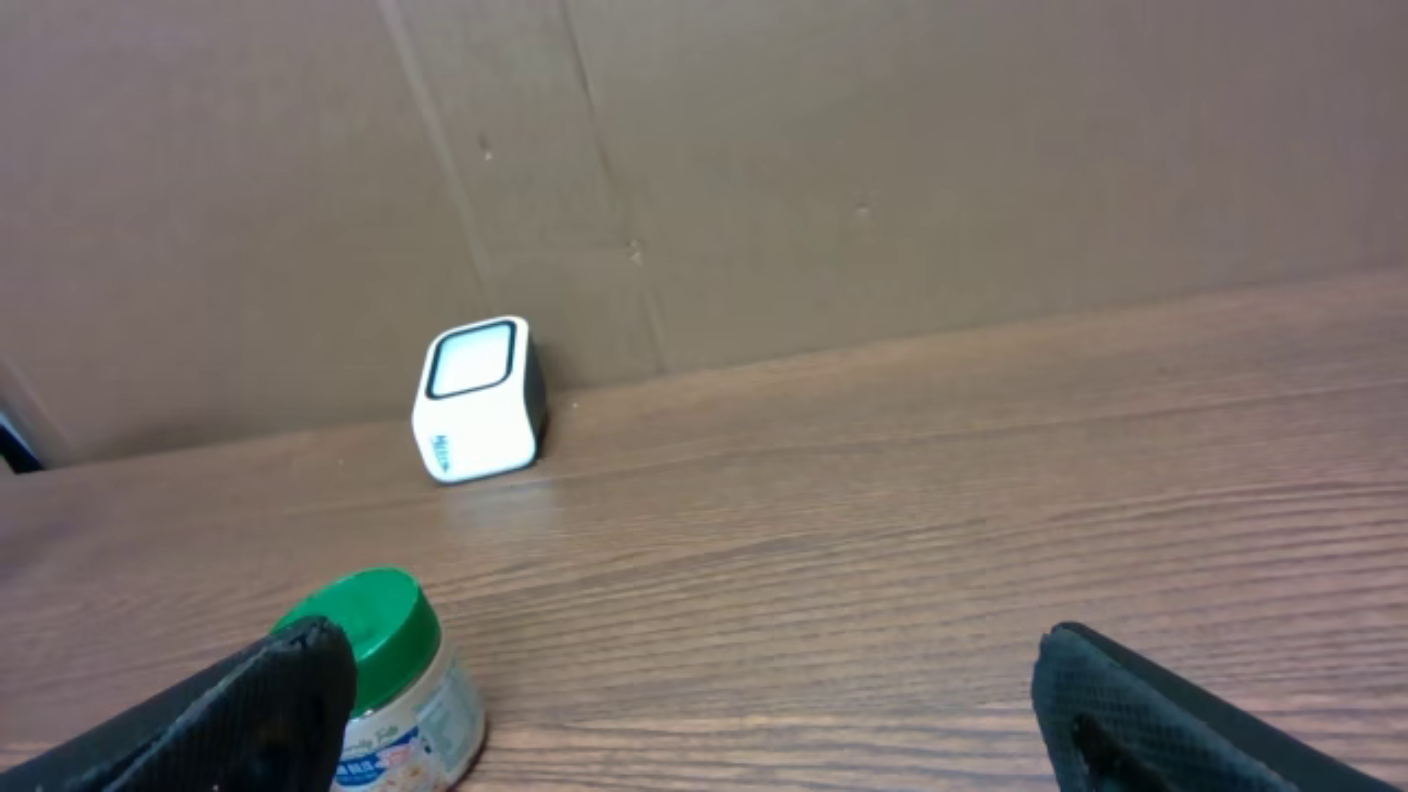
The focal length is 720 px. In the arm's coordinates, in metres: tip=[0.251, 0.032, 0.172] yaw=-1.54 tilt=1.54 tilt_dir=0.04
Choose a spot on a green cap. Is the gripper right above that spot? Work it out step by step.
Green cap: pixel (375, 603)
Spot straight below the gripper: below the picture
Error right in the picture: about -0.161 m
Error up in the picture: about 0.153 m
Picture right, in the arm's axes = (cos(yaw), sin(yaw)) = (cos(-1.54), sin(-1.54)) = (0.031, -1.000)
Picture up, in the arm's axes = (-sin(yaw), cos(yaw)) = (1.000, 0.031)
Move = error right * picture right + error up * picture up = -0.161 * (0.031, -1.000) + 0.153 * (1.000, 0.031) = (0.148, 0.166) m
Target = tip + move = (0.251, 0.032) + (0.148, 0.166) = (0.399, 0.198) m
Distance to move = sqrt(0.148^2 + 0.166^2) = 0.222 m
Lined up (within 0.02 m)? 0.222 >= 0.02, so no
